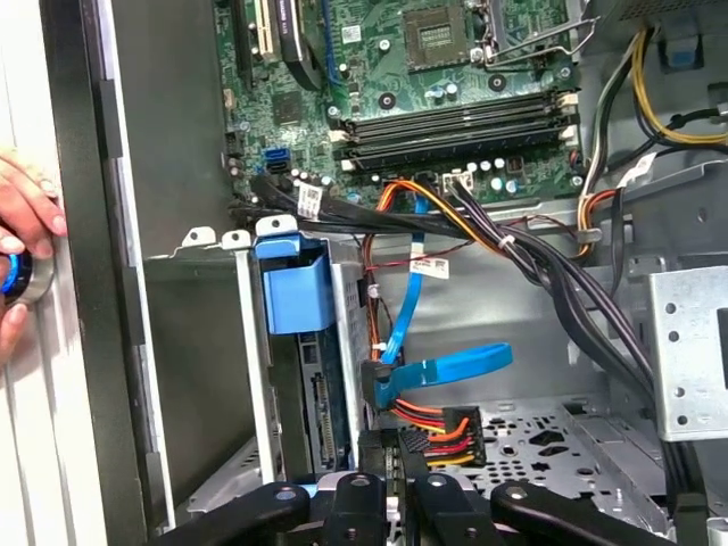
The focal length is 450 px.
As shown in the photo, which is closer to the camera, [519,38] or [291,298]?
[291,298]

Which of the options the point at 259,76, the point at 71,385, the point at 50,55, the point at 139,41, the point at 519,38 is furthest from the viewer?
the point at 71,385

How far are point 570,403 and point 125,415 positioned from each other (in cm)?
28.0

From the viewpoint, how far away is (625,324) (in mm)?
210

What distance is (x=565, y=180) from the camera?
301 mm

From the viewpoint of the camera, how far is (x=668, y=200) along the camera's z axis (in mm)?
202

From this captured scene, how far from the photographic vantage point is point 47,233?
1.211ft

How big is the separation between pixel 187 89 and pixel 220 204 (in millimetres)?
73

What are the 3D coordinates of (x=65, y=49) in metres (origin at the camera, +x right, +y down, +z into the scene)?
(-0.118, -0.091, 0.177)

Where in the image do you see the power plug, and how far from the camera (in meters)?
(464, 424), 0.188 meters

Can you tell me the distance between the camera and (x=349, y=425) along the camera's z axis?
19.3cm

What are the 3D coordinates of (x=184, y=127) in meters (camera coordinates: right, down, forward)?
(-0.103, -0.087, 0.261)

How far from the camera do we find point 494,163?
11.95 inches

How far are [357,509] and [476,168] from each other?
24.6 cm

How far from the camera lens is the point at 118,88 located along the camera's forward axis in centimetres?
18.2

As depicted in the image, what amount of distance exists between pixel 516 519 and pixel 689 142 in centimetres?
25.1

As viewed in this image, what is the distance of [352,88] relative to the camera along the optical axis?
319 mm

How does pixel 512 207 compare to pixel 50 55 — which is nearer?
pixel 50 55
